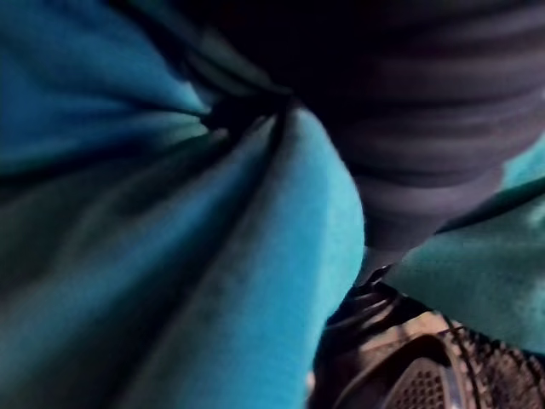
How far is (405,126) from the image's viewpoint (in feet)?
0.170

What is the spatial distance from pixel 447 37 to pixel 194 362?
63 mm

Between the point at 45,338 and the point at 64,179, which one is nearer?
the point at 45,338

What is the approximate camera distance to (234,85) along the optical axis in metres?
0.068

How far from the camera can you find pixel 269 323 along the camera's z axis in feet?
0.146

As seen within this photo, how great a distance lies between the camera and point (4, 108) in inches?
2.22

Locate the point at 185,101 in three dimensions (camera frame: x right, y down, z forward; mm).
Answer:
(-27, -32, 74)

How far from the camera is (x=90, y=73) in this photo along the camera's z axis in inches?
2.47

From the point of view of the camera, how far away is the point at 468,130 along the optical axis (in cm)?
5.4

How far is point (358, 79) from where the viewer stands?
47 millimetres

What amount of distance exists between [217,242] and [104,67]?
52 millimetres

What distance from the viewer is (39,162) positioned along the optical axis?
64mm

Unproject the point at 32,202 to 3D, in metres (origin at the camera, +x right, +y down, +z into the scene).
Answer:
(-0.056, -0.003, 0.059)

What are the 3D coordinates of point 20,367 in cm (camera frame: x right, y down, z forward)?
(-4.0, 2.4, 3.9)

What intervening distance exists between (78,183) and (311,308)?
0.061 m

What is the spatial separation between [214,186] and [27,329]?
0.126 ft

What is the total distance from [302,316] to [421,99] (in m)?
0.045

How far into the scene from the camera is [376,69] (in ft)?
0.143

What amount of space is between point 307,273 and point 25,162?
72 mm

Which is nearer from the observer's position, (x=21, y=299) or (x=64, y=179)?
(x=21, y=299)
